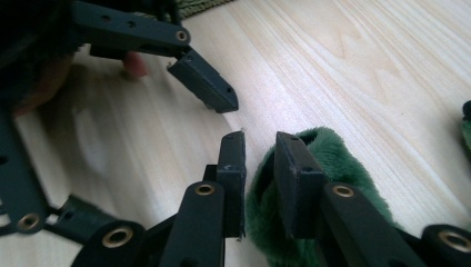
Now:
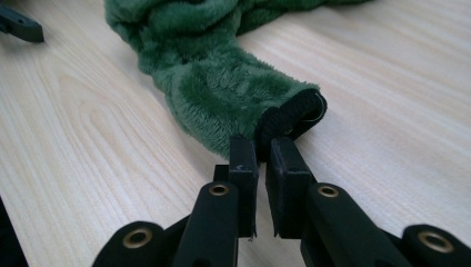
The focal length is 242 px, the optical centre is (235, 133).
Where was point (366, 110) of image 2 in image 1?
out of view
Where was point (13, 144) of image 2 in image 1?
out of view
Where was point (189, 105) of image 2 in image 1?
out of view
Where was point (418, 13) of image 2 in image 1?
out of view
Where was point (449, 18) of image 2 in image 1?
out of view
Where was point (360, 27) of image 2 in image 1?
out of view
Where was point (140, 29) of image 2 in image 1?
out of view
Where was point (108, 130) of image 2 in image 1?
out of view
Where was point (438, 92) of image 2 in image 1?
out of view
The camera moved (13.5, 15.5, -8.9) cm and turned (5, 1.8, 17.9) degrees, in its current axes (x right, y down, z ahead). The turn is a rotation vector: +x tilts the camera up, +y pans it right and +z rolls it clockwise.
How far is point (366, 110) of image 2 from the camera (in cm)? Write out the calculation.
Match in image 1: out of view, so can't triangulate
Depth by eye ≈ 13.7 cm
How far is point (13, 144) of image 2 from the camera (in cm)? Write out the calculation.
Match in image 1: out of view, so can't triangulate
Depth by eye ≈ 16.5 cm
